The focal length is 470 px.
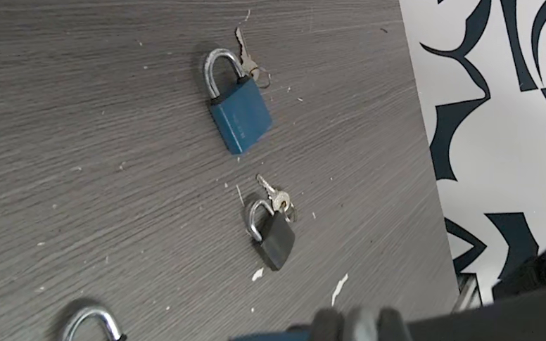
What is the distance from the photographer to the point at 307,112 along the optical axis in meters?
0.444

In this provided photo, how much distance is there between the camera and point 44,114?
10.56 inches

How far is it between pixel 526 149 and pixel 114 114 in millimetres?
570

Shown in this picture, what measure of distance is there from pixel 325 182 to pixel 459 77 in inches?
13.43

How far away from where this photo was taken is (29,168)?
0.263m

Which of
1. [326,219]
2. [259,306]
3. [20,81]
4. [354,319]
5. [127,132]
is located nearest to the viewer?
[354,319]

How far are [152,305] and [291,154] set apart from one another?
163mm

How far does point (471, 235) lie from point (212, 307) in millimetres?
515

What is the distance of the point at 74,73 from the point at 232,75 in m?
0.122

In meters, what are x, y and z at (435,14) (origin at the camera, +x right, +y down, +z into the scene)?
(0.249, -0.221, 0.664)

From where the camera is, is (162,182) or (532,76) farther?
(532,76)

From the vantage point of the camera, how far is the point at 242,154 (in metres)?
0.378

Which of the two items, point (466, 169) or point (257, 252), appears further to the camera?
point (466, 169)

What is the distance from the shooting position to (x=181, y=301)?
1.083ft

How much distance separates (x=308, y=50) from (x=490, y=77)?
340mm

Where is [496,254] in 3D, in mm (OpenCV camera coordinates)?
(344, 119, 712)

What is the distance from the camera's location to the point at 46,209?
0.269 m

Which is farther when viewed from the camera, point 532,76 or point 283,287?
point 532,76

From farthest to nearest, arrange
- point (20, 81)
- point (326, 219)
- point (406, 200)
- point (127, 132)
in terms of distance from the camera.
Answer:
1. point (406, 200)
2. point (326, 219)
3. point (127, 132)
4. point (20, 81)

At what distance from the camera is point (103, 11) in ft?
0.960

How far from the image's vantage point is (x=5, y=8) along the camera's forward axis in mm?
254

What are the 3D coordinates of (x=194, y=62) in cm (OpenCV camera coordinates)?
(-5.4, -7.5, 34.5)

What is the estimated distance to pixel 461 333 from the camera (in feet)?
0.406
